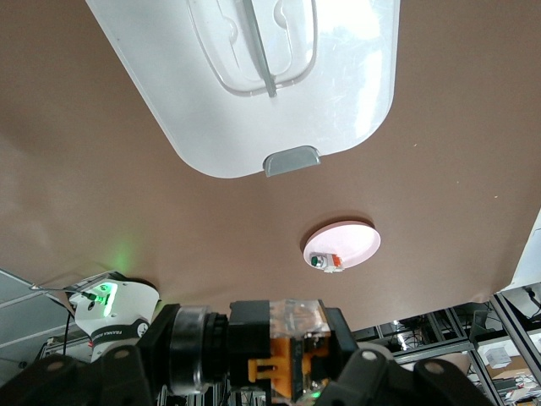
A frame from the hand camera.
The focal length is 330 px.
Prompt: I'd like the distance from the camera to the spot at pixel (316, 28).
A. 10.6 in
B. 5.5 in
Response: A

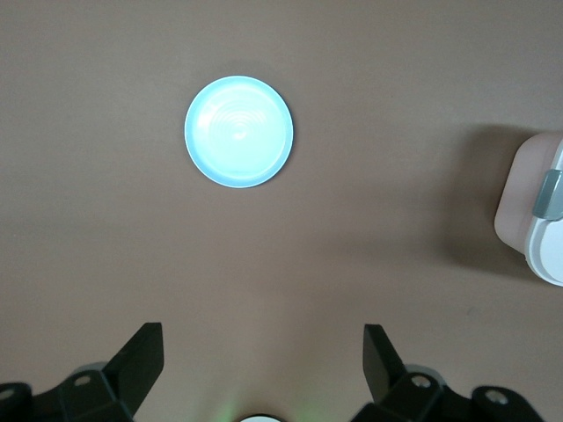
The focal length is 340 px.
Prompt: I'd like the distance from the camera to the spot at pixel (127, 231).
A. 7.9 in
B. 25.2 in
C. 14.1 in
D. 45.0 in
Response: B

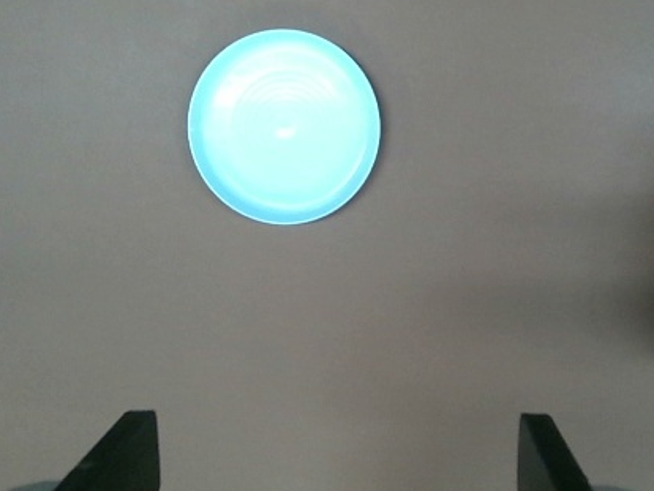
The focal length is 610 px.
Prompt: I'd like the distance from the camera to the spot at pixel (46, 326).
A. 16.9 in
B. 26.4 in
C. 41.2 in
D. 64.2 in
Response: B

